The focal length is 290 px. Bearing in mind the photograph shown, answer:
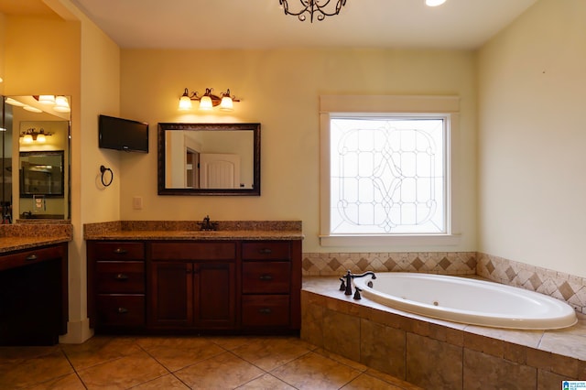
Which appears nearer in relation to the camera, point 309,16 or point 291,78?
point 309,16

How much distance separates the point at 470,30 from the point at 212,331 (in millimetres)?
3353

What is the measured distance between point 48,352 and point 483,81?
4.28 meters

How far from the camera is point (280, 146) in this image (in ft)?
9.29

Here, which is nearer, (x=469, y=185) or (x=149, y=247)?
(x=149, y=247)

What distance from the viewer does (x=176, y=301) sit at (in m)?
2.37

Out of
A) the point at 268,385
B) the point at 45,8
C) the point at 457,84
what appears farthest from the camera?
the point at 457,84

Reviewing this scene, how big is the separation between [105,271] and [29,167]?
1.02 metres

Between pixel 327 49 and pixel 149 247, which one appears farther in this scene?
pixel 327 49

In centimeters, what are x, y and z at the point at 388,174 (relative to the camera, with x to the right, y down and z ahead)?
(95, -20, 290)

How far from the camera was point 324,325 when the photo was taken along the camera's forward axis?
7.25 ft

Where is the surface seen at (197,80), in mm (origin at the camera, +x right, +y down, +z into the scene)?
(-931, -1118, 2834)

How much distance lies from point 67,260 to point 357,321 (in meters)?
2.28

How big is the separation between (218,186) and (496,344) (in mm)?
2364

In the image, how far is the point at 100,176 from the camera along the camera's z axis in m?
2.55

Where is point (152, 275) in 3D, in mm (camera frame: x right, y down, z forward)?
(-1139, 649, 2361)

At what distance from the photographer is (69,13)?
86.8 inches

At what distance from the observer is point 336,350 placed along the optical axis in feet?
7.01

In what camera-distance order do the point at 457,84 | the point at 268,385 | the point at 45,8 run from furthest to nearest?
the point at 457,84 → the point at 45,8 → the point at 268,385

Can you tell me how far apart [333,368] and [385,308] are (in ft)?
1.75

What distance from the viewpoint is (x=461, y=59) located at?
284cm

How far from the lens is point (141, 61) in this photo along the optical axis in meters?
2.82

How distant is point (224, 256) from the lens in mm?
2363
